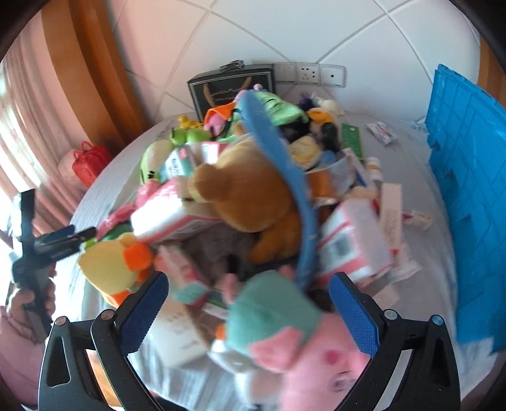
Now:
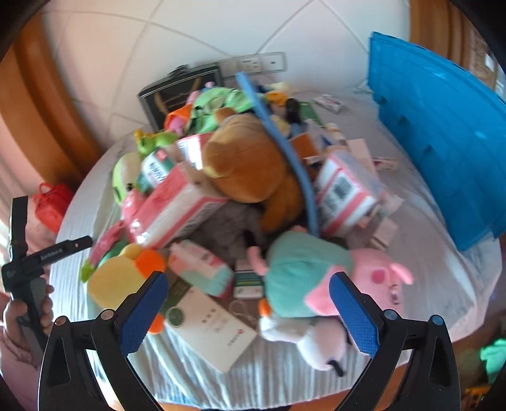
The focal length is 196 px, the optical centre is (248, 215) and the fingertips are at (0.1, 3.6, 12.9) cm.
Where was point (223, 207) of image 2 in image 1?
[217, 226]
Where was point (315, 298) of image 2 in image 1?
[261, 350]
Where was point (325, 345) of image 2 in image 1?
[258, 389]
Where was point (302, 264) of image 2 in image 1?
[259, 314]
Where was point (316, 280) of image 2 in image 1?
[267, 334]
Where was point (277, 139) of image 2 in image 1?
[285, 173]
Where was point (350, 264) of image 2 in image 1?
[310, 332]
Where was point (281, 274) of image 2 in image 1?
[239, 313]
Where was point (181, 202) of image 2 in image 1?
[171, 213]
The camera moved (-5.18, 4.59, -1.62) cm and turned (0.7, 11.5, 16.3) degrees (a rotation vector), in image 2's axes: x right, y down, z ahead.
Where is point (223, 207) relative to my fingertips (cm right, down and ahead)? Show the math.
Same point in image 1: (217, 226)
Lens distortion: small
Corrected for the turn = (217, 226) rotated by (-0.7, -11.5, -16.3) degrees = (180, 243)
Disparity in x = 180 − 223 = -43 px
Pixels from centre = 180 − 248 = -68 px
Depth = (focal length × move right − pixels from centre × move ahead) / disparity = (196 × (-5.18) − (-68) × (-1.62)) / (-43) = (-1015.28 − 110.16) / (-43) = -1125.44 / (-43) = 26.2 cm
Right of the camera = (x − centre x) × depth / focal length = (223 − 248) × 26.2 / 196 = -3.3 cm
Down from the camera = (y − centre y) × depth / focal length = (207 − 215) × 26.2 / 196 = -1.1 cm
From the fingertips = (right, down, depth) − fingertips = (-3.3, -1.1, 26.2) − (0.1, 3.6, 12.9) = (-3.4, -4.7, 13.3) cm
Would the fingertips close on that exact spot? no
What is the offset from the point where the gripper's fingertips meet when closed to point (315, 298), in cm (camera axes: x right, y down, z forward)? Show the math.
Same point in image 1: (261, 350)
Lens distortion: large, but it mostly cancels out here
Corrected for the turn = (261, 350) rotated by (-0.7, -11.5, -16.3) degrees = (260, 348)
Disparity in x = 260 − 315 = -55 px
Pixels from centre = 260 − 248 = 12 px
Depth = (focal length × move right − pixels from centre × move ahead) / disparity = (196 × (-5.18) − 12 × (-1.62)) / (-55) = (-1015.28 − (-19.44)) / (-55) = -995.84 / (-55) = 18.1 cm
Right of the camera ≈ 6.9 cm
Down from the camera ≈ 8.7 cm
From the fingertips = (right, down, depth) − fingertips = (6.9, 8.7, 18.1) − (0.1, 3.6, 12.9) = (6.8, 5.1, 5.2) cm
Would the fingertips close on that exact spot? no
